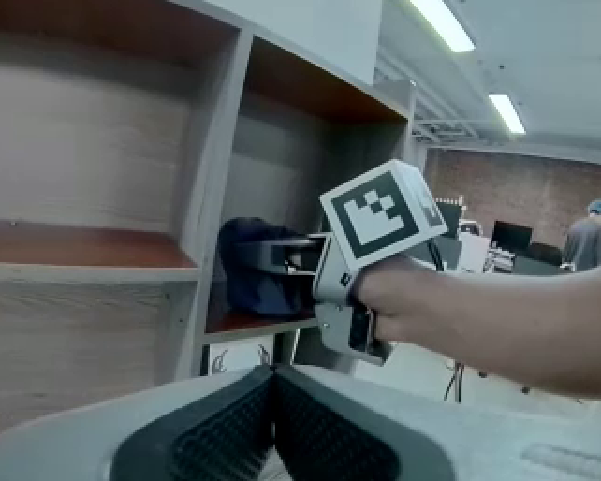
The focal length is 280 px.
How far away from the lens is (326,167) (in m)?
0.468

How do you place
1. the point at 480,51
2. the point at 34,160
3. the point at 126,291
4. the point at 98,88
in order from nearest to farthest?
the point at 34,160
the point at 98,88
the point at 126,291
the point at 480,51

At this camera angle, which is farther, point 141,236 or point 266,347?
point 266,347

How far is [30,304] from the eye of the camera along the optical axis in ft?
0.790

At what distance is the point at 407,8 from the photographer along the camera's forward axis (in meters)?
1.951

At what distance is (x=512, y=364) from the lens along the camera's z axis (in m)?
0.189

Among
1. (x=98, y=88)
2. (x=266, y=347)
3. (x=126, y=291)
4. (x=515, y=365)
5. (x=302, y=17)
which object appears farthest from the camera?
(x=266, y=347)

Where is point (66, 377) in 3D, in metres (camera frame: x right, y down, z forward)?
(-0.299, 0.183, 0.280)

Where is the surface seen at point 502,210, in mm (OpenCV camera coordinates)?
(3552, -494, 4427)

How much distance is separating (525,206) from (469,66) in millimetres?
2912

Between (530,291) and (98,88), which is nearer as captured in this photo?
(530,291)

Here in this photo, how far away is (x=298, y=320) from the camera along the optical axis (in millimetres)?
318

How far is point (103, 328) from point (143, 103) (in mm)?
279

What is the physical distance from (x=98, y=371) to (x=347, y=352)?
1.061ft

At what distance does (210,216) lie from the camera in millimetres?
223

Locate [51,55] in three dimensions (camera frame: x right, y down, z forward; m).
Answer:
(-0.254, -0.190, 0.194)

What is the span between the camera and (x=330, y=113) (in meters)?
0.395

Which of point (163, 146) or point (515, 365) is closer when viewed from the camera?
point (515, 365)

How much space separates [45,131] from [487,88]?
13.227ft

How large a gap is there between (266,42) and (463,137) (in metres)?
5.672

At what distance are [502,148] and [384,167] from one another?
5.604 metres

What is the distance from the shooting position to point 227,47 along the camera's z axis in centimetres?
21.4

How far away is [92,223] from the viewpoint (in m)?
0.267
